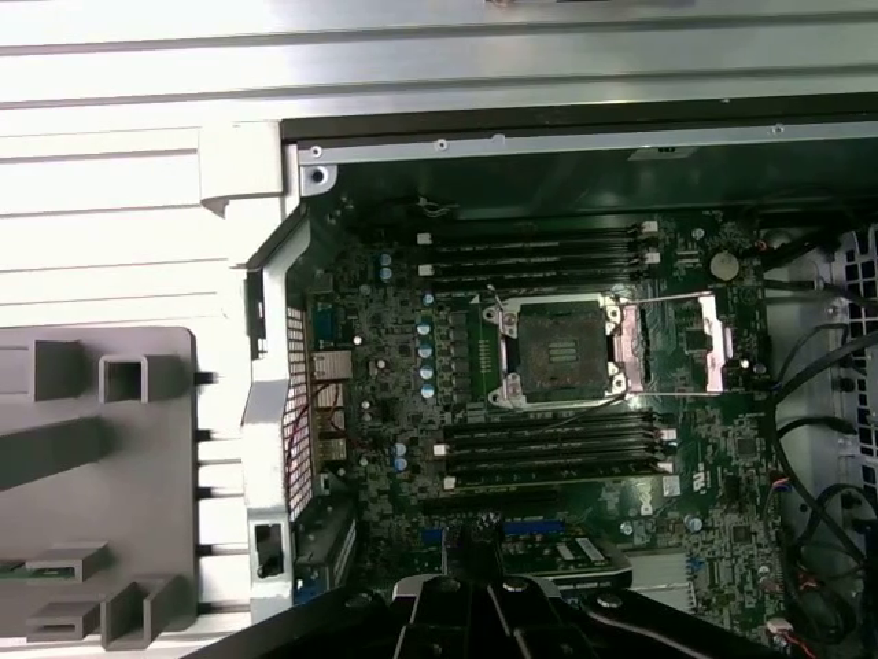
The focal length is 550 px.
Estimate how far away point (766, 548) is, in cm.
36.3
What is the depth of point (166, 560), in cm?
36.8
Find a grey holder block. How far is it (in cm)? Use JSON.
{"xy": [41, 370], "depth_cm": 33.6}
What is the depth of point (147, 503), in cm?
36.9
